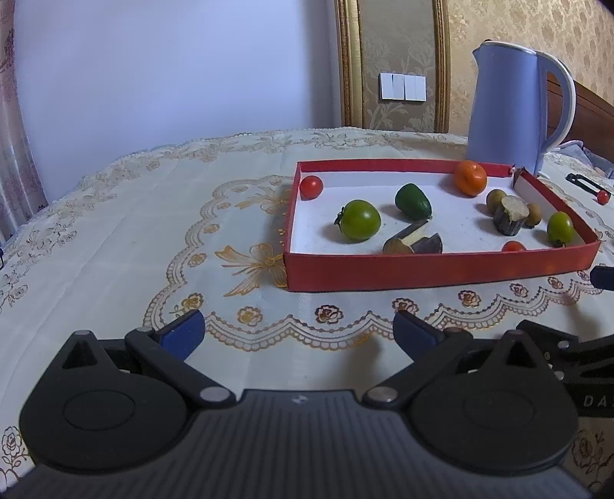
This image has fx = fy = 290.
depth reading for point <197, 177>:
42 cm
the blue kettle located at <514, 108> camera distance:
32 cm
real distance point <197, 177> to the red tray located at <422, 271>:
36 cm
the red tray located at <422, 271> distance to camera:
18 cm
point <509, 203> to point <527, 190> dist:
12 cm
line length the blue kettle located at <514, 108> to the dark green fruit located at <413, 201>:
29 cm
